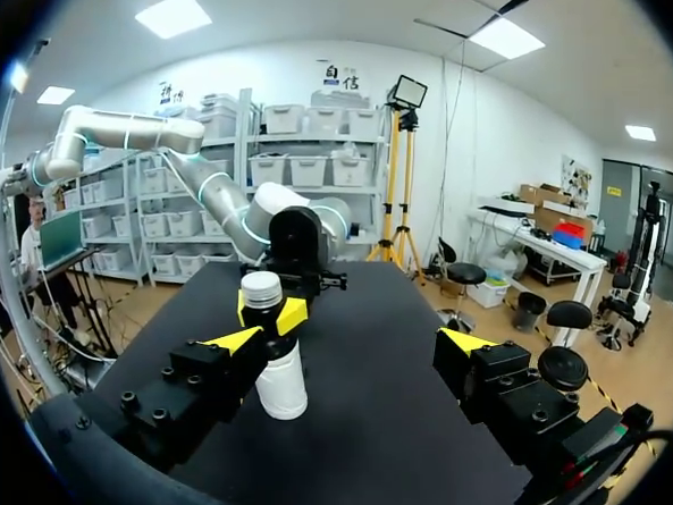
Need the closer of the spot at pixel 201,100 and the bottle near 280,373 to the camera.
The bottle near 280,373 is in front.
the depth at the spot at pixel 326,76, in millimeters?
Around 1887 mm.
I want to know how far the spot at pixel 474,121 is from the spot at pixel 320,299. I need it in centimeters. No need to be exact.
Approximately 266 cm.
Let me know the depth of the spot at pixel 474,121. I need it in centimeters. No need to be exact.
205 cm, roughly.
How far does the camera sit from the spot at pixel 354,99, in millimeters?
Maybe 1980 mm.
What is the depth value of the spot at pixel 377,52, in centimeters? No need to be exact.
180 cm, roughly.
